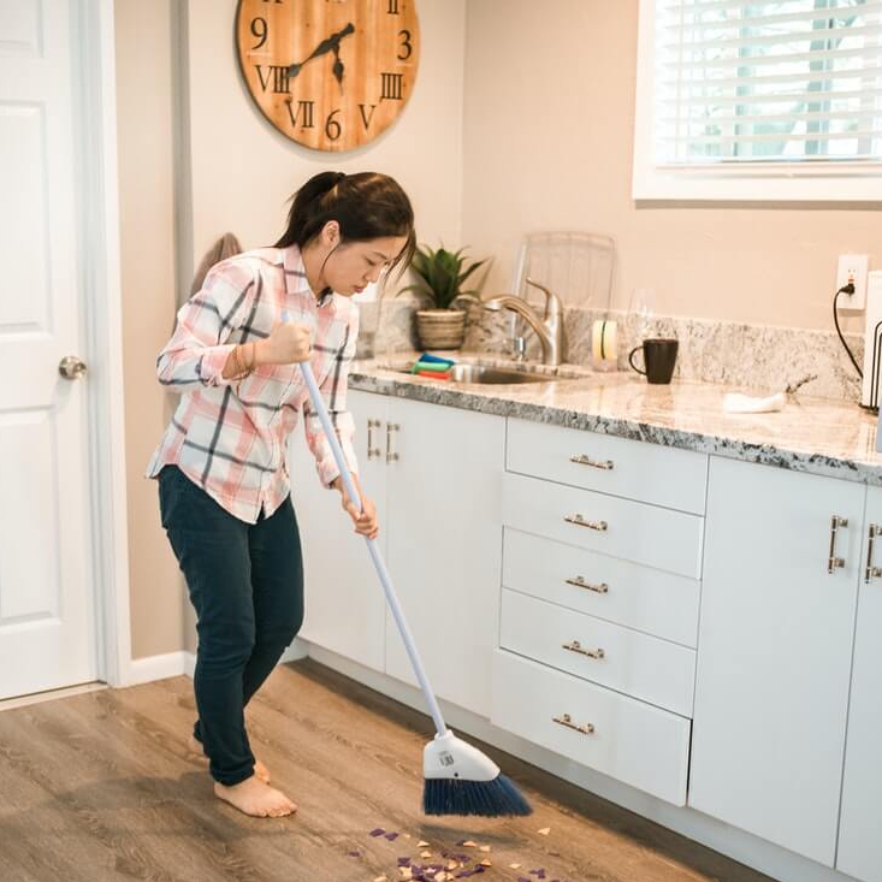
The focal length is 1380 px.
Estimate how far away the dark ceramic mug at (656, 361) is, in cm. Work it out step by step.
Edge pixels: (627, 356), (677, 356)
True span ≈ 12.5 cm
Span in pixels = 677 - 627 = 50 px
Distance from the camera = focal length × true span / span in pixels = 1380 × 12.5 / 50 = 345.0 cm
